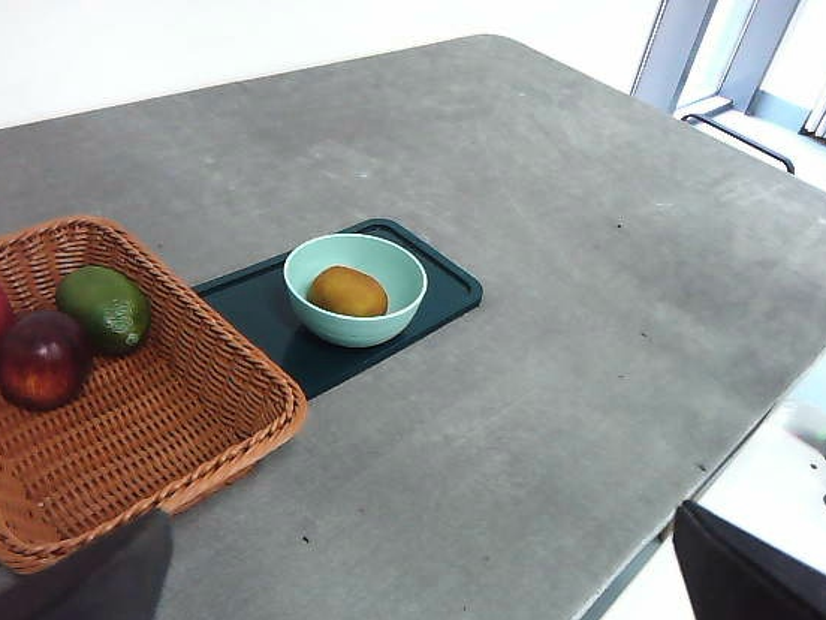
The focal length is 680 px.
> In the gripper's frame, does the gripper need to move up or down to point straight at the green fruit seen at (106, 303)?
Down.
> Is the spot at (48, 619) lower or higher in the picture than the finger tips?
Lower.
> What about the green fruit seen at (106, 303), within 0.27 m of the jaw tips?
No.
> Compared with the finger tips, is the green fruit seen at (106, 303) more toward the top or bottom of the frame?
Top.
